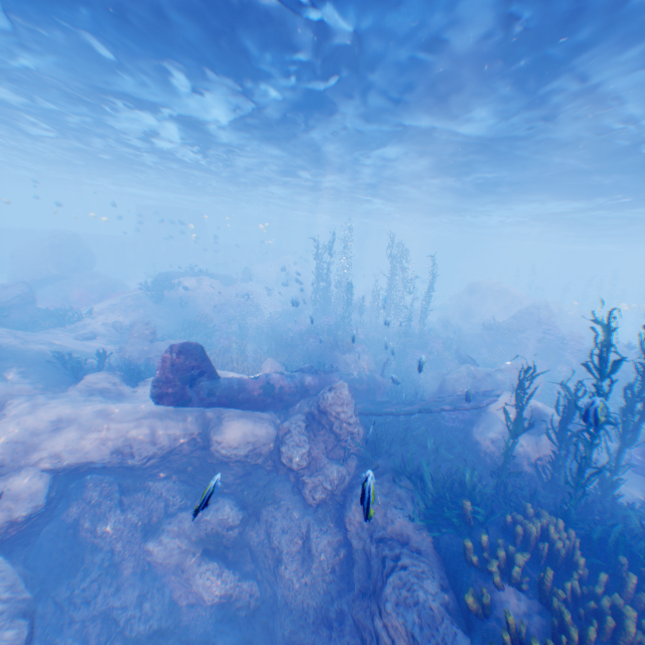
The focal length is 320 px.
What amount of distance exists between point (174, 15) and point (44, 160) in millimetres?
33961

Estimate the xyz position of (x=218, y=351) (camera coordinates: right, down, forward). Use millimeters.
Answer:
(-5883, 1620, 18188)

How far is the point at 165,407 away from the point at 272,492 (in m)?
4.53

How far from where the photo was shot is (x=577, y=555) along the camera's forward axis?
6219 mm

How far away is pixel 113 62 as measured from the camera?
12359mm

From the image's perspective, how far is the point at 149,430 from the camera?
32.8ft

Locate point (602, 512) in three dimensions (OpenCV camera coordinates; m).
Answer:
(7.28, 4.95, 8.40)

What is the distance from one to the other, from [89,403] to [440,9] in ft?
50.1

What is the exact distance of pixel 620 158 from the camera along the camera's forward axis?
1634 centimetres

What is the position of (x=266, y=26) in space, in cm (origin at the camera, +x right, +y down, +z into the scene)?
(-164, -865, 943)

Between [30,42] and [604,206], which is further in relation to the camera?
[604,206]

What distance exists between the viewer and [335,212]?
4747cm

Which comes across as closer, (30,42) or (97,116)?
(30,42)

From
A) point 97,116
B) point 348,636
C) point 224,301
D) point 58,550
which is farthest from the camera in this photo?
point 224,301

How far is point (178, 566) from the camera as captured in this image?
1002 centimetres

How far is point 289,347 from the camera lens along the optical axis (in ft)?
67.2

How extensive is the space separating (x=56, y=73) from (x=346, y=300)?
18.1 metres

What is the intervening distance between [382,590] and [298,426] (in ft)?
14.9

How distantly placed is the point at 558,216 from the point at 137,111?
3717 centimetres

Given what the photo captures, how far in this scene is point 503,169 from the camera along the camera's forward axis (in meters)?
20.0

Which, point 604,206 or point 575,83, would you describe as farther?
point 604,206

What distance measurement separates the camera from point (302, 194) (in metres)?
35.6

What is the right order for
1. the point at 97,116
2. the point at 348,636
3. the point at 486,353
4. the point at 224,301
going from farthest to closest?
the point at 224,301 → the point at 486,353 → the point at 97,116 → the point at 348,636
